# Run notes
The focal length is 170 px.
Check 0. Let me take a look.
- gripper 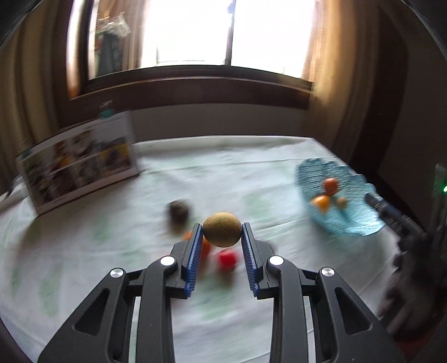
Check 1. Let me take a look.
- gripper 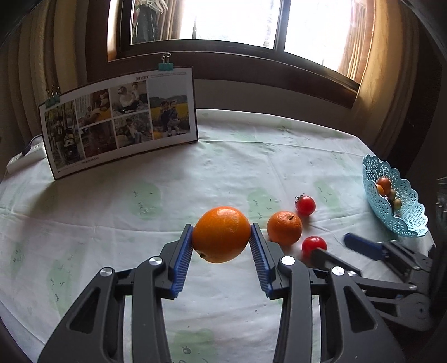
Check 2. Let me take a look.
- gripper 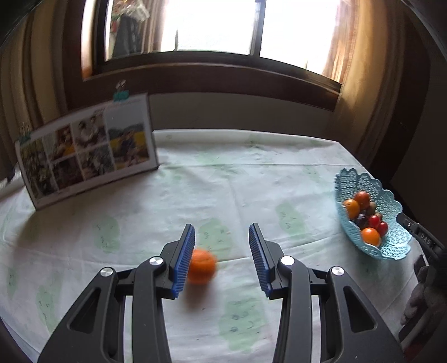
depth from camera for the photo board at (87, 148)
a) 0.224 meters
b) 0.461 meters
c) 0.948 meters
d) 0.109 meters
a)
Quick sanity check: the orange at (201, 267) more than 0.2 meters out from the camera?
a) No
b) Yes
a)
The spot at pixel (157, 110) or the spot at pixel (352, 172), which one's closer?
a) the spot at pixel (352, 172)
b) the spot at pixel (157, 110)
a)
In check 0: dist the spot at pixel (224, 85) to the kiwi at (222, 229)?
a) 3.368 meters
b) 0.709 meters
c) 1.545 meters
b)
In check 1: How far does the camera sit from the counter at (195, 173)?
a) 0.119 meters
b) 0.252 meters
b)
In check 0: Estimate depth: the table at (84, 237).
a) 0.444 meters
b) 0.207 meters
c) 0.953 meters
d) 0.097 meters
b)
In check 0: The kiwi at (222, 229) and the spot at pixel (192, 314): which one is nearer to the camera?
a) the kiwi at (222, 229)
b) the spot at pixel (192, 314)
a)
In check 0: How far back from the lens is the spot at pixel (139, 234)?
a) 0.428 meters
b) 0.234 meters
b)
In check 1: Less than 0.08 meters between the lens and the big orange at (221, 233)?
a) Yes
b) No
b)
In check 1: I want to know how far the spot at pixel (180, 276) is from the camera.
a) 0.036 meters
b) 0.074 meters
b)
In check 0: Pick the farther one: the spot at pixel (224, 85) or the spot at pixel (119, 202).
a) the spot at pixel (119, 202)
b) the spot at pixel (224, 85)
b)
